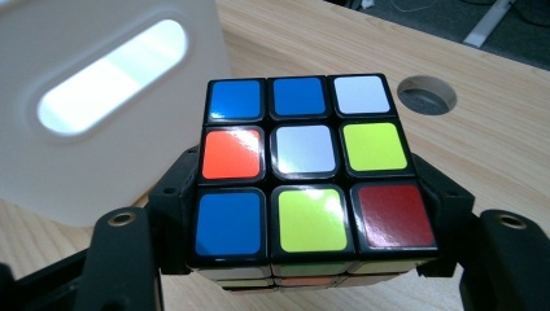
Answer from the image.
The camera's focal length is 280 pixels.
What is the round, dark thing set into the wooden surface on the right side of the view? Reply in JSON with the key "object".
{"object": "hole in the tabletop"}

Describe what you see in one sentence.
A scrambled puzzle cube with blue, white, red, orange and yellow-green squares sits between two black gripper fingers above a light wooden surface, with a pale plastic object with a slot-shaped opening at the upper left.

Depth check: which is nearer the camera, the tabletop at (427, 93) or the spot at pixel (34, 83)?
The spot at pixel (34, 83)

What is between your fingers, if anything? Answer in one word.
Cube

